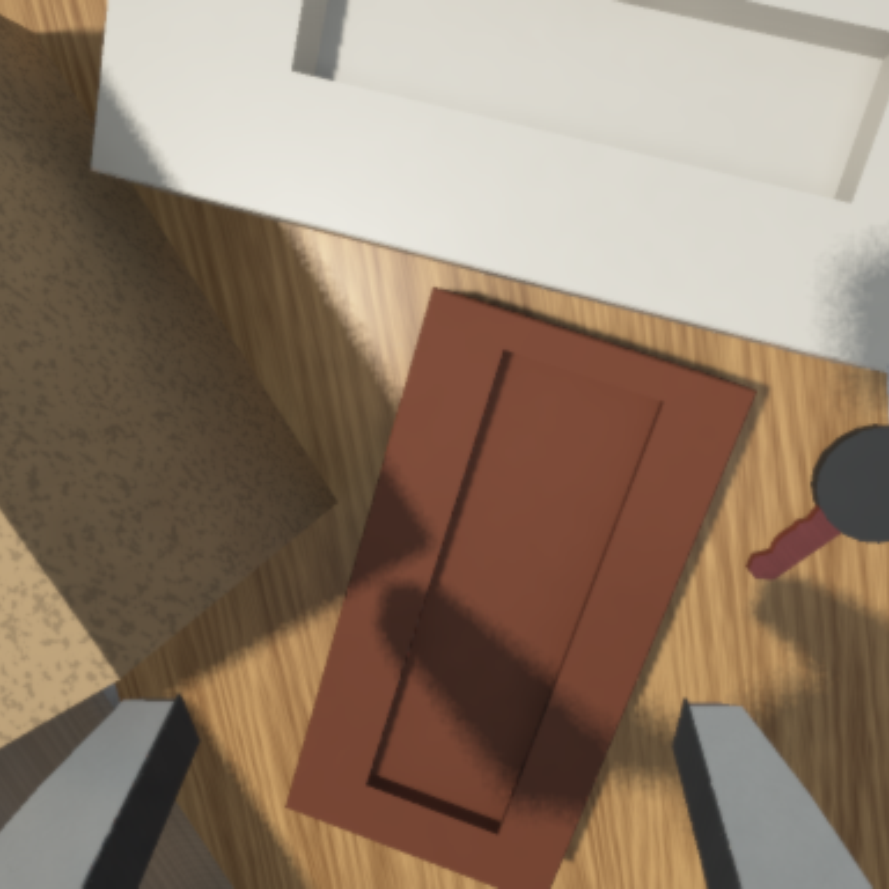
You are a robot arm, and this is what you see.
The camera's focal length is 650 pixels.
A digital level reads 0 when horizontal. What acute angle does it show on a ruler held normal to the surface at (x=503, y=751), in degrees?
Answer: 90
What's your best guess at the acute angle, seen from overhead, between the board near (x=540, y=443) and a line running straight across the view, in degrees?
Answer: 73
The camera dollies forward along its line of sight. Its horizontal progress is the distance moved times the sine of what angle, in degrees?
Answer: 16
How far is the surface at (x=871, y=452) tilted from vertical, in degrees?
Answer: 90
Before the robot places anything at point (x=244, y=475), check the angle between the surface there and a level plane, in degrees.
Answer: 90
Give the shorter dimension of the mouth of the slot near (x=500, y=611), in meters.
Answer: 0.03
